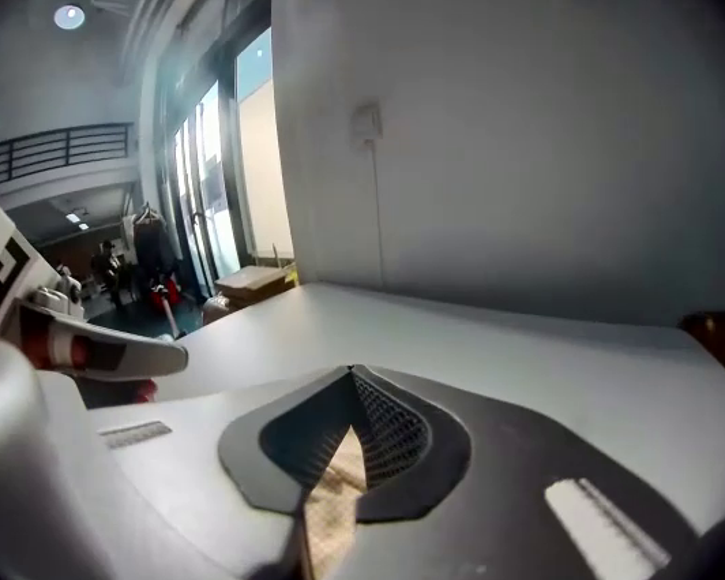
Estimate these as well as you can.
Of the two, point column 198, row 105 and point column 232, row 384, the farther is point column 198, row 105.
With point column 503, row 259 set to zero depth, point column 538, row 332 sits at -0.4 feet.
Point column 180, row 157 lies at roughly 5.3 feet from the camera.
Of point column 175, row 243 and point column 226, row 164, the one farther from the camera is point column 175, row 243.
